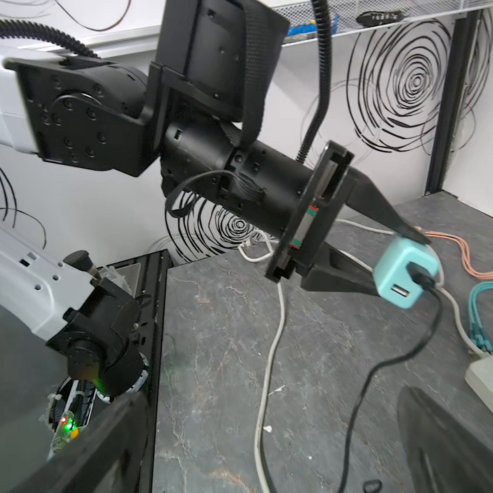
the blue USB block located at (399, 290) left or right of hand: right
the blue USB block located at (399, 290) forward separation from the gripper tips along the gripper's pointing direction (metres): 0.09
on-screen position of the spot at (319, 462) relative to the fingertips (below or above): below
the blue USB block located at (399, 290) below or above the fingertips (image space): above
